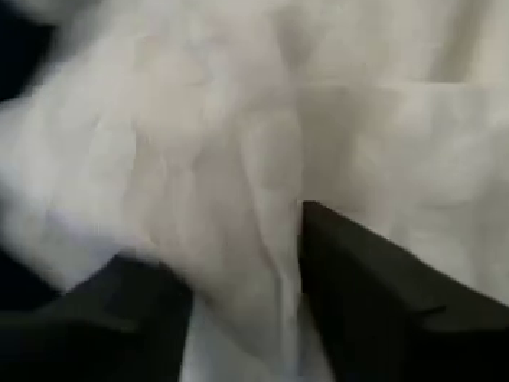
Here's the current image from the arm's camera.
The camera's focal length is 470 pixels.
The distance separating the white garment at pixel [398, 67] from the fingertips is 6.4 cm.
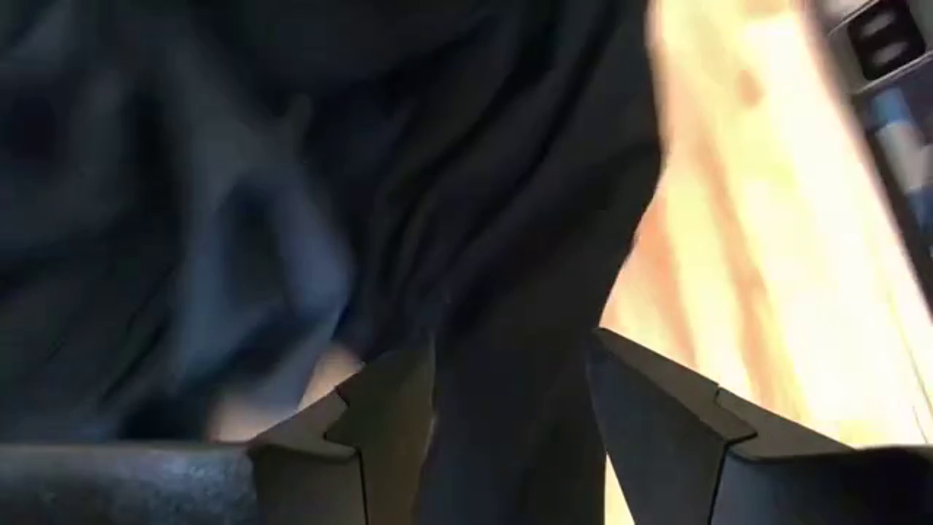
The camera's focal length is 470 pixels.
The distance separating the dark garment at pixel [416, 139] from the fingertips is 14.1 cm.
